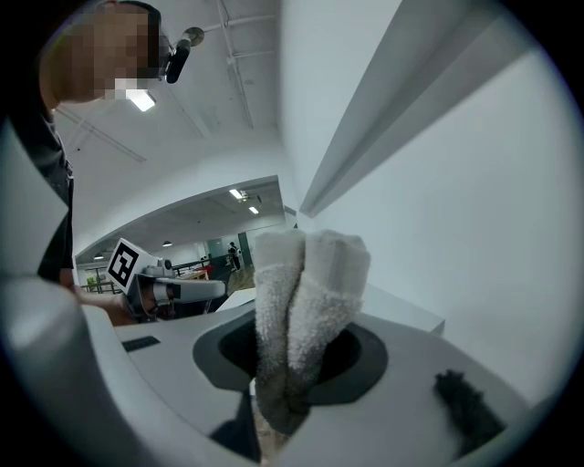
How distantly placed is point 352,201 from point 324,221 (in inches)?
25.05

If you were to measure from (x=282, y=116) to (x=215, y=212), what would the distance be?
5.122 meters

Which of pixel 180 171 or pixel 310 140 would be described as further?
pixel 180 171

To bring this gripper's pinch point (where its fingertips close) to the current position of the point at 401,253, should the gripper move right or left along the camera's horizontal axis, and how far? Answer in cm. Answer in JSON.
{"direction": "right", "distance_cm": 45.2}

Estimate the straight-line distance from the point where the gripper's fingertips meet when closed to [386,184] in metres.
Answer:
0.612

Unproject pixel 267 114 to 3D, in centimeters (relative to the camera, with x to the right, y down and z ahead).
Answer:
(-43.6, -200.7, 184.9)

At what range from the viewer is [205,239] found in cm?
526.1

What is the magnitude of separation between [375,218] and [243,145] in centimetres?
240.9

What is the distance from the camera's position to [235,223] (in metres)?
5.778

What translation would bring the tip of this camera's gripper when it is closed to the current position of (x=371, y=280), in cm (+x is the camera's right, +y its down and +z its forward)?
(47.0, 22.2, 62.6)

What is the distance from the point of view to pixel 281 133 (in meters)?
1.862

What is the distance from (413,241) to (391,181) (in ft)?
0.811

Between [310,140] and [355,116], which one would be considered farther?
[310,140]

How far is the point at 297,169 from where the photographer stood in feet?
4.572

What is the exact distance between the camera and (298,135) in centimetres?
100.2

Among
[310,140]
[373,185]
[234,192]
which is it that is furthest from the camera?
[234,192]

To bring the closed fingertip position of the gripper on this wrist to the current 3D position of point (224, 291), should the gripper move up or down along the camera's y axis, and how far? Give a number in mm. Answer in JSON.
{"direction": "down", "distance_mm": 33}

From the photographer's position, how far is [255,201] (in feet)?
16.654

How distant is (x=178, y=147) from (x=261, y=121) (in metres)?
1.725

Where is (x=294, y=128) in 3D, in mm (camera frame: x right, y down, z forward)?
(3, -979, 1082)

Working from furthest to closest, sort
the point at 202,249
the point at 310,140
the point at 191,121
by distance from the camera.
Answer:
the point at 202,249 > the point at 191,121 > the point at 310,140

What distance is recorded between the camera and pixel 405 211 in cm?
42.9

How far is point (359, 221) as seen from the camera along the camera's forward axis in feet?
2.546

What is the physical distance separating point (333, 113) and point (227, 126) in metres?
2.664

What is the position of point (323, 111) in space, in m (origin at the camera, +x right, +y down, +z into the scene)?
(0.134, -0.556, 0.493)

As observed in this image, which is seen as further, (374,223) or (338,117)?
(374,223)

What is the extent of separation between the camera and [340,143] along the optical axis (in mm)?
548
